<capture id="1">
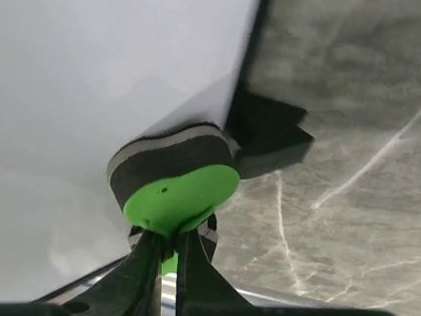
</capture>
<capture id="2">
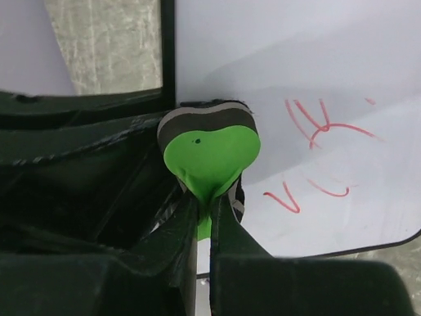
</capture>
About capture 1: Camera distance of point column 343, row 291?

About 24.6 centimetres.

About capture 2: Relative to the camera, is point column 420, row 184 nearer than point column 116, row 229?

No.

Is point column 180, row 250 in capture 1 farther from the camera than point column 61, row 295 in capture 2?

Yes.

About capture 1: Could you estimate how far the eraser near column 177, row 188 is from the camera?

About 11.5 centimetres.

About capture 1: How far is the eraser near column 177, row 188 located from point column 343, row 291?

About 17.8 centimetres.

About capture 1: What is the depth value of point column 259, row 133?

About 13.7 centimetres.

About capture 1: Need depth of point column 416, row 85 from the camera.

About 13.3 centimetres.

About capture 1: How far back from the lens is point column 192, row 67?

About 11.3 centimetres.

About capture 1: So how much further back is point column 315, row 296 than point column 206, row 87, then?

About 14.2 centimetres.

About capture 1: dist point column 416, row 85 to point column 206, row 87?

About 7.0 centimetres.

